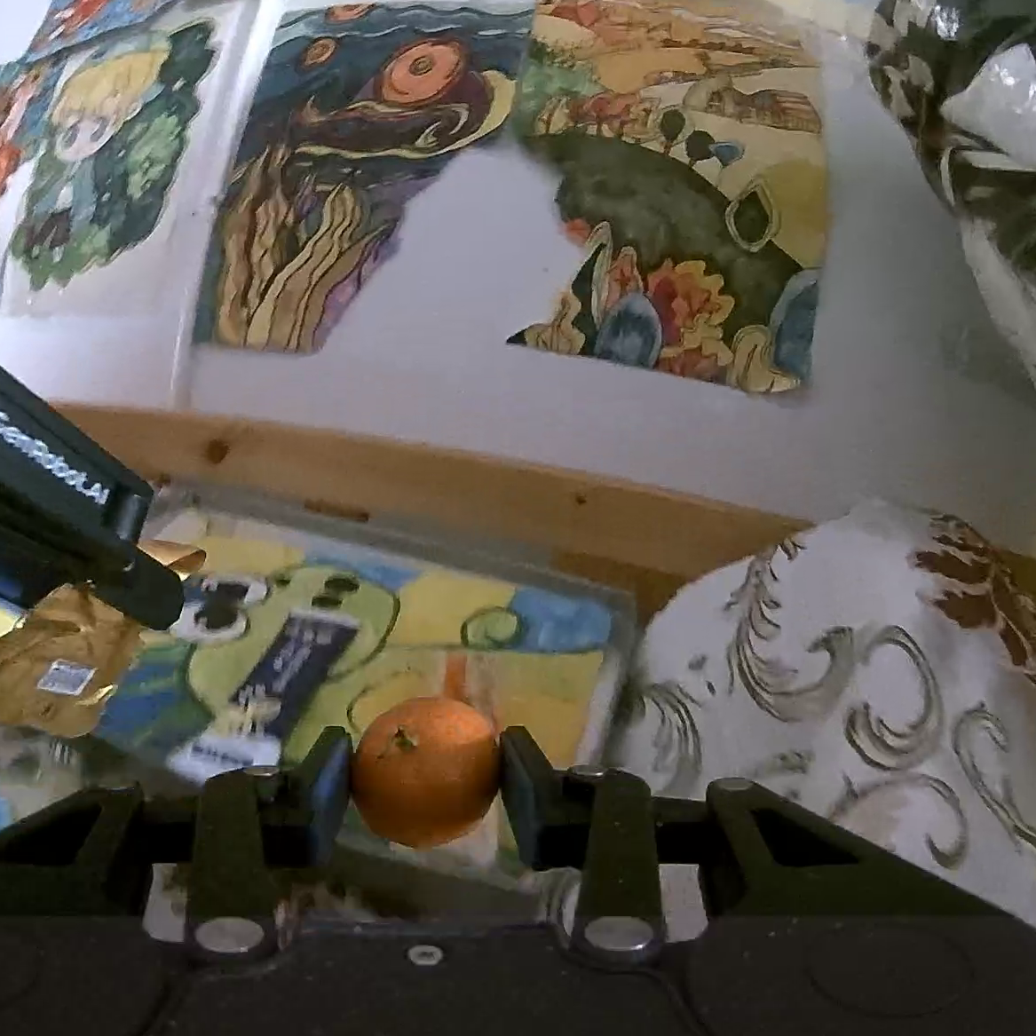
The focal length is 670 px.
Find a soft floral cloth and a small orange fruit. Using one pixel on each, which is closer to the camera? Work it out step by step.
Soft floral cloth: pixel (873, 667), depth ≈ 21.1 cm
Small orange fruit: pixel (425, 775), depth ≈ 12.4 cm
Comparison: 12.4 < 21.1
Closer: small orange fruit
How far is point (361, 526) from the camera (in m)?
0.466
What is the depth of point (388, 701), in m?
0.341
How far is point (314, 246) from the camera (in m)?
0.519
